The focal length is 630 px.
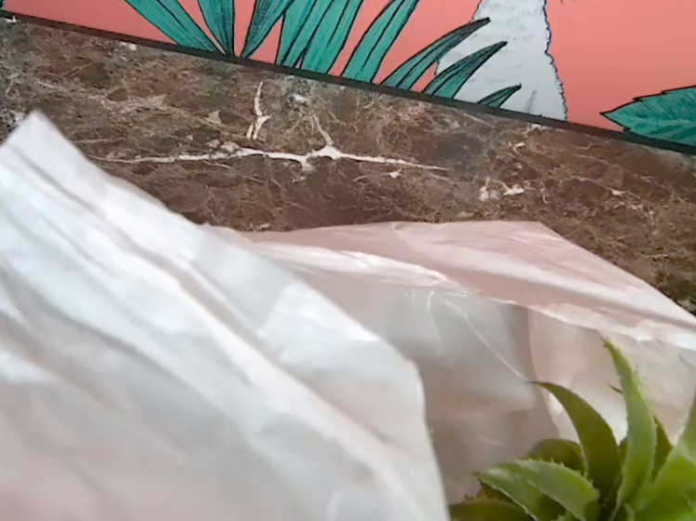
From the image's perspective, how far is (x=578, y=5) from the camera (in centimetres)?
54.3

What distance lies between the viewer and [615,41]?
1.845 feet

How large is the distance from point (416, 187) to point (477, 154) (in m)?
0.074

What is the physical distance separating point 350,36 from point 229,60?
0.119 meters

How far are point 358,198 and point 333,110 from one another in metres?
0.100

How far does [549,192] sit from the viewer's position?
0.541 meters

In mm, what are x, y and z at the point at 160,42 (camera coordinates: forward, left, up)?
(608, 182, 201)

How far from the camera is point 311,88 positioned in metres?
0.578

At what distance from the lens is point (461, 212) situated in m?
0.513

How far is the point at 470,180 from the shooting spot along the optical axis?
0.537 meters

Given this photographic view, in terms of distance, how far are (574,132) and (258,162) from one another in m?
0.302

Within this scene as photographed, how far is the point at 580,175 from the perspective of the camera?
0.558 metres

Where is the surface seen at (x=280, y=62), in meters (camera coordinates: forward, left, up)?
(0.623, 0.067, 0.188)

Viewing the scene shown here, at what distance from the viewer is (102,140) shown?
0.511 m

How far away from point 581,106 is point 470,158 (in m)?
0.155

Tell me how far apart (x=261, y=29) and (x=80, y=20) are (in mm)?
179

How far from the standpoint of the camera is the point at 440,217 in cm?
50.9

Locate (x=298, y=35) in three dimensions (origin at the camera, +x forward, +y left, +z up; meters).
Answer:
(0.597, 0.047, 0.205)
